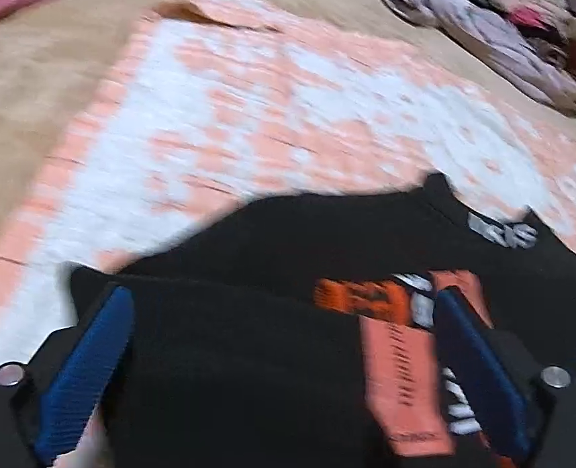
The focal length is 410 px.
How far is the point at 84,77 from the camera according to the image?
28.1cm

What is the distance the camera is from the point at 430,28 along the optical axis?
0.771 m

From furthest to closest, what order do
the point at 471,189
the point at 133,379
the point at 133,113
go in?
the point at 471,189, the point at 133,113, the point at 133,379

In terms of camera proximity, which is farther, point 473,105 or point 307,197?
point 473,105

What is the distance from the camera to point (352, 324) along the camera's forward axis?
0.611 feet

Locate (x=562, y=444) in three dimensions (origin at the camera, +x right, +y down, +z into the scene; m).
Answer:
(0.047, 0.039, 0.054)

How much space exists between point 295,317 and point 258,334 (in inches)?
0.84

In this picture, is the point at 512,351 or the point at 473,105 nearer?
the point at 512,351

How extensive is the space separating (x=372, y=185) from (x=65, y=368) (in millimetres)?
269

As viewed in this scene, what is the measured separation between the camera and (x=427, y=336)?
20.3 centimetres

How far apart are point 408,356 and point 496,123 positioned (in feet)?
1.420

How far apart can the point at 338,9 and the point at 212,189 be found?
0.530 meters

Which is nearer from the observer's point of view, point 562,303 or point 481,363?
point 481,363

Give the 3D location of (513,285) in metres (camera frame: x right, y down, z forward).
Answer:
(0.168, 0.043, 0.276)

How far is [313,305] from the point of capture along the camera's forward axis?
185 mm

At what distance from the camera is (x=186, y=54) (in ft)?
1.143

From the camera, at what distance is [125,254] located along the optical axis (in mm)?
201

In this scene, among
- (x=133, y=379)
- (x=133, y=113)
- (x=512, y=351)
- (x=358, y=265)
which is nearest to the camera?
(x=512, y=351)

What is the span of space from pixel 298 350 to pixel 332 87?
314 millimetres

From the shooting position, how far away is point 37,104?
243 millimetres

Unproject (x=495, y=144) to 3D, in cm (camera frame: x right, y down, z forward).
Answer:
(26.4, -10.6, 46.7)

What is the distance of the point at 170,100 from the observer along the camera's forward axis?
0.295 metres

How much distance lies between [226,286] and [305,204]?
0.091m
